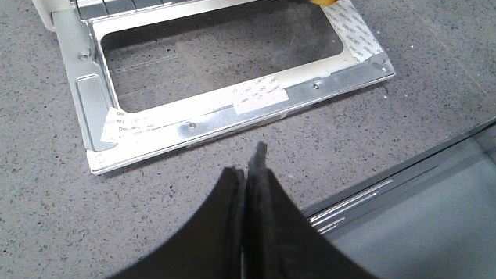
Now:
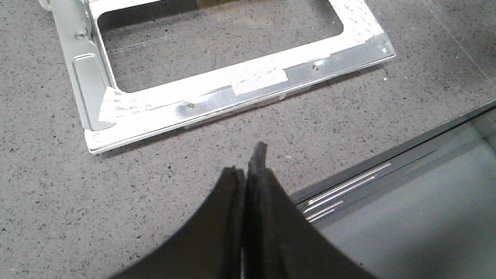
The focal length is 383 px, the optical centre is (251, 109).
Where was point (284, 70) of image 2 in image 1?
[285, 89]
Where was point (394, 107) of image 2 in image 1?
[395, 125]
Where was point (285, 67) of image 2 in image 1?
[286, 86]
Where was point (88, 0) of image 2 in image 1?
[91, 21]
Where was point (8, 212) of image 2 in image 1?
[10, 234]
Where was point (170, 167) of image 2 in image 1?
[171, 187]
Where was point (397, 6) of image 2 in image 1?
[396, 25]
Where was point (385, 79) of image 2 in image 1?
[385, 97]
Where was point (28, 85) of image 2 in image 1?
[31, 105]
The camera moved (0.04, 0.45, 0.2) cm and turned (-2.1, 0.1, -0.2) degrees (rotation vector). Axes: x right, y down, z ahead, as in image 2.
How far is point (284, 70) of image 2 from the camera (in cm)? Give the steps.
Same point in image 1: (285, 89)
Lens distortion: small
With the camera's turn undone = (285, 89) rotated by (2.1, -0.1, 0.2) degrees = (285, 75)
Shift in y = 75 − 70 = 5 px, too small to triangulate
Depth ≈ 34.5 cm
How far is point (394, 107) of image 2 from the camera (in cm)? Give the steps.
Same point in image 1: (395, 125)
Lens distortion: small
With the camera's turn undone = (395, 125) rotated by (2.1, -0.1, 0.2) degrees = (394, 111)
Shift in y = 111 − 107 = 4 px, too small to triangulate
Depth ≈ 38.0 cm
